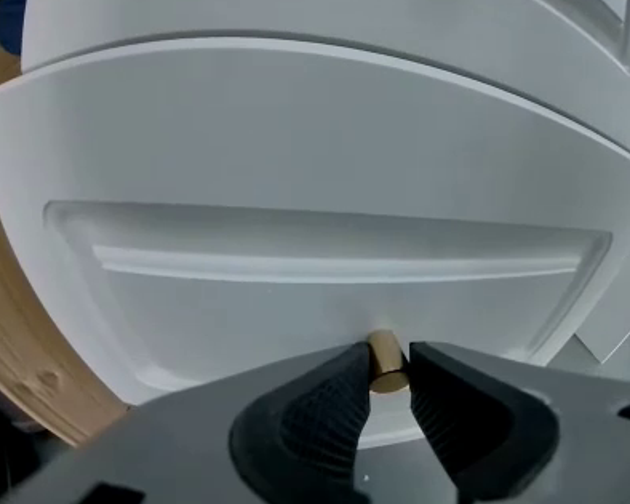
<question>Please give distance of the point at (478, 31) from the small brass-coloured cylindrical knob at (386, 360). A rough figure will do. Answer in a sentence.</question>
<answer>The small brass-coloured cylindrical knob at (386, 360) lies at a distance from the point at (478, 31) of about 144 millimeters.</answer>
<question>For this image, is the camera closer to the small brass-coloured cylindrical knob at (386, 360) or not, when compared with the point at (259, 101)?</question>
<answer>Nope.</answer>
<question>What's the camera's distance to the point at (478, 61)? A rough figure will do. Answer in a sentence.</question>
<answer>The point at (478, 61) lies at roughly 62 millimeters from the camera.</answer>
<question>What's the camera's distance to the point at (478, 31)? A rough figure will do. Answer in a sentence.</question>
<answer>The depth of the point at (478, 31) is 55 millimeters.</answer>
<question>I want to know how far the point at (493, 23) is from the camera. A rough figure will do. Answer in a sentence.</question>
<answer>The distance from the camera to the point at (493, 23) is 52 millimeters.</answer>
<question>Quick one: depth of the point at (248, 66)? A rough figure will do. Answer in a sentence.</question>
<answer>In camera coordinates, the point at (248, 66) has a depth of 68 millimeters.</answer>
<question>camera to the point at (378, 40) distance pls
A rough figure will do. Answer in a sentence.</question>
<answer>In this image, the depth of the point at (378, 40) is roughly 64 millimeters.</answer>
